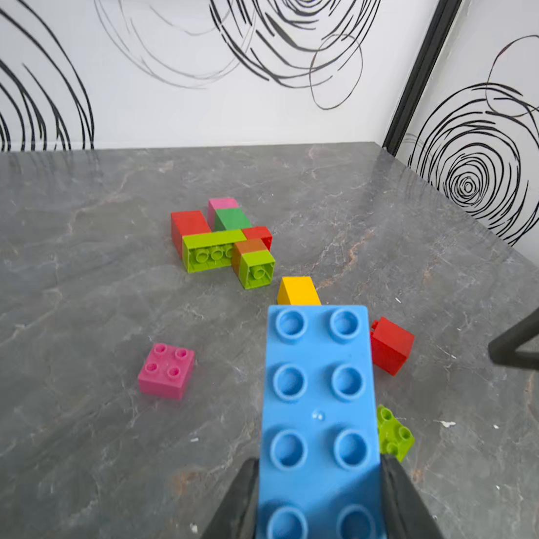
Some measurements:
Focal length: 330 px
I need the width of the pink brick at 169,364. (in cm) Roughly 3.5 cm.
What's the depth of the lime brick at 396,439 in this frame, in cm? Roughly 22.3 cm.
What's the 3D distance the pink brick at 169,364 to the blue brick at 321,527, in cm? Roughly 21.3 cm.
Work out whether the pink brick at 169,364 or the yellow brick at 296,293 is the more distant one. The yellow brick.
Estimate the distance between the camera and the blue brick at 321,527. (in cm) Roughly 7.8 cm.
